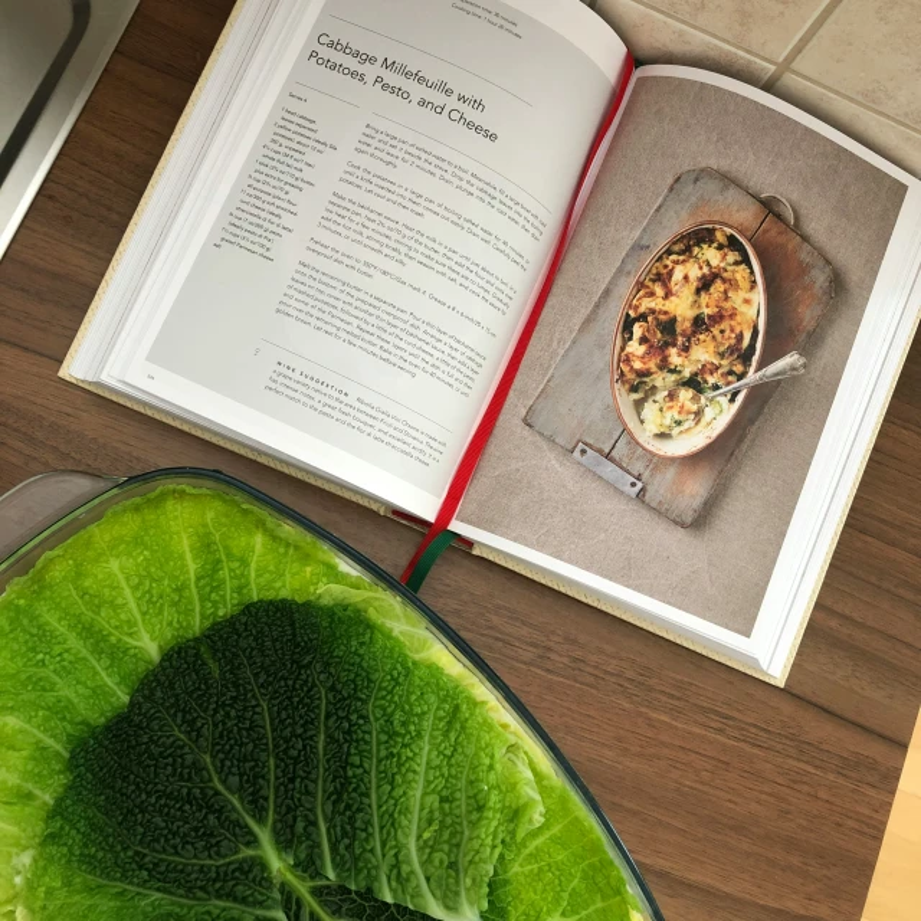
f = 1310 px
- If I'm looking through this camera, how far away is the savoy cabbage leaf located at 284,783 in centimetres? Return JSON.
- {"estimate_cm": 45.5}
- Where along the depth axis is the red ribbon bookmark located at 508,370, counting from the camera in centimetres? Return JSON.
- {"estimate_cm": 58.9}
- Estimate the distance between the camera and the point at 695,174. Answer in centimetres. Return JSON.
- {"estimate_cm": 59.6}
- Tell me the distance from the viewpoint to the point at 403,105. Answer in centimetres. Return JSON.
- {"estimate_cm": 58.0}
- Compute the depth of the point at 845,298 in camera coordinates. Answer in centimetres. Return JSON.
- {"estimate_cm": 60.3}
- Say the depth of the point at 741,498. Answer in centimetres. Return JSON.
- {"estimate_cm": 59.5}
